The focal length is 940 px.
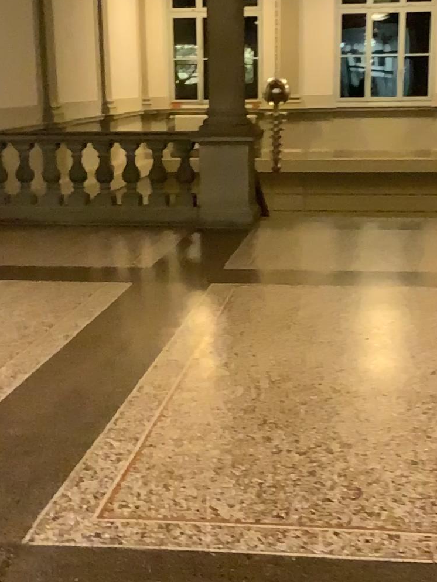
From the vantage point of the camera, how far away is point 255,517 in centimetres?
299

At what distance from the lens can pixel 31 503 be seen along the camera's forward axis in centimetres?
311

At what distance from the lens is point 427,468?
130 inches

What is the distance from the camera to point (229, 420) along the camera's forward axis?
381 centimetres

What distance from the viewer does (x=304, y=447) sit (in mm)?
3545

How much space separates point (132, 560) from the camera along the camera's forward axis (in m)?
2.71

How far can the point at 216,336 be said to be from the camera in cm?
481

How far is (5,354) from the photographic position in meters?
4.66
